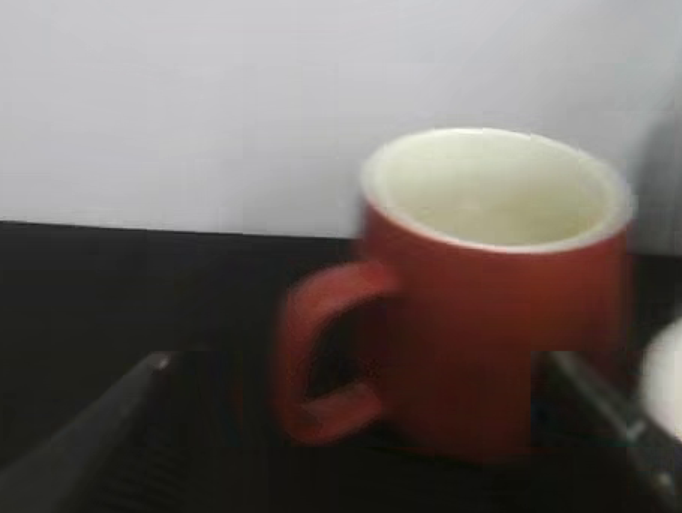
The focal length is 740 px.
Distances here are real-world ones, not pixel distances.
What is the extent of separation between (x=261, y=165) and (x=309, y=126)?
0.042m

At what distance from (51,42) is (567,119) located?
31.3cm

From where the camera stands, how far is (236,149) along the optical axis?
46.6cm

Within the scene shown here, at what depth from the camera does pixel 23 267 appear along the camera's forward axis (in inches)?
16.97

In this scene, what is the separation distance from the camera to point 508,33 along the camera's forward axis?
41.3 cm

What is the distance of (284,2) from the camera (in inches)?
16.22

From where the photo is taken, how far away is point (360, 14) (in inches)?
16.24

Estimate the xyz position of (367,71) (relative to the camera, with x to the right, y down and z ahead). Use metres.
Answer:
(0.016, -0.110, 0.432)

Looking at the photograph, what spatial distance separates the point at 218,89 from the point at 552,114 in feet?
0.664

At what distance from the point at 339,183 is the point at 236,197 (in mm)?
69

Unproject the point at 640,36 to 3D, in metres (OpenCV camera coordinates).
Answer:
(0.167, -0.122, 0.407)

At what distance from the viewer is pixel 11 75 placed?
45.2 centimetres

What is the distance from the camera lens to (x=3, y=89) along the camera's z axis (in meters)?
0.457

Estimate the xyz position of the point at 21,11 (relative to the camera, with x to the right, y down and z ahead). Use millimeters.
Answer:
(-188, -144, 428)

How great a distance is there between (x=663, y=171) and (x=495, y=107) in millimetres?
111

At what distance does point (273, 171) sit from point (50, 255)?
0.144 metres

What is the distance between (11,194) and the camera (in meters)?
0.497

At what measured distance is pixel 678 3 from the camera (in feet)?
1.293
